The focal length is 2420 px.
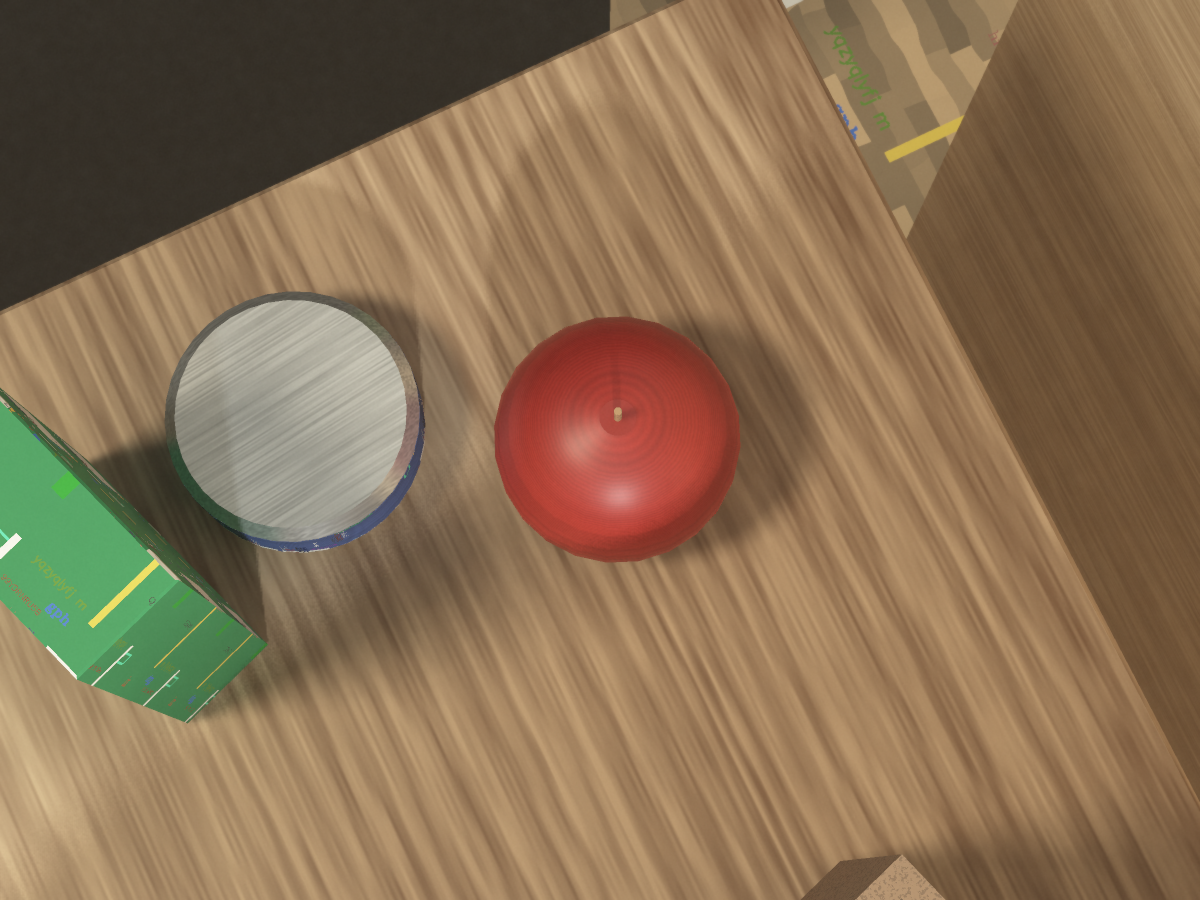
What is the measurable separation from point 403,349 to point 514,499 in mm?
85

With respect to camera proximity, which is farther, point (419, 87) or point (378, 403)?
point (419, 87)

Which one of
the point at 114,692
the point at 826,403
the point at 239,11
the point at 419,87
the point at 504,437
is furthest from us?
the point at 419,87

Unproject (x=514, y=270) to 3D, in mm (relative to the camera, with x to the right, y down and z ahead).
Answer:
(-30, -63, 848)

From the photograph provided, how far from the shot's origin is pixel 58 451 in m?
0.684

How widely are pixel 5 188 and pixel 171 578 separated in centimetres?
53.7

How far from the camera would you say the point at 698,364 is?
2.557ft

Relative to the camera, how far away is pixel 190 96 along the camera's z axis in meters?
1.136

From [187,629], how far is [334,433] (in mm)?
117

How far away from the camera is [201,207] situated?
128.7cm

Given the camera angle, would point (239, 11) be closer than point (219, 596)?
No

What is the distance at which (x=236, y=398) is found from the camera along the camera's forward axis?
804 millimetres

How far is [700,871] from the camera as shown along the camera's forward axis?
0.811 m

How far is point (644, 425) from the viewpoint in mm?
762

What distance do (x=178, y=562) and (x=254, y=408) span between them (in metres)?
0.071

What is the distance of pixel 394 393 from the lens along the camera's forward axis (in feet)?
2.638

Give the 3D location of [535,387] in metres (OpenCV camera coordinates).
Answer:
(-0.021, -0.020, 0.774)

